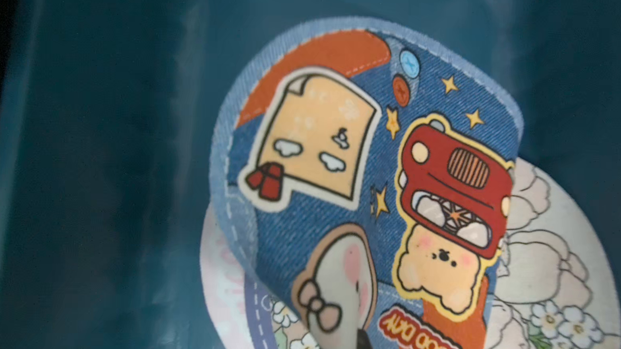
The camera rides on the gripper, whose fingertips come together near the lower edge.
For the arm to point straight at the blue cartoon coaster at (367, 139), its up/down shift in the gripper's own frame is 5.8 cm up.
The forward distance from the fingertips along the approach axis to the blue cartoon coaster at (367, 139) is 3.6 cm.
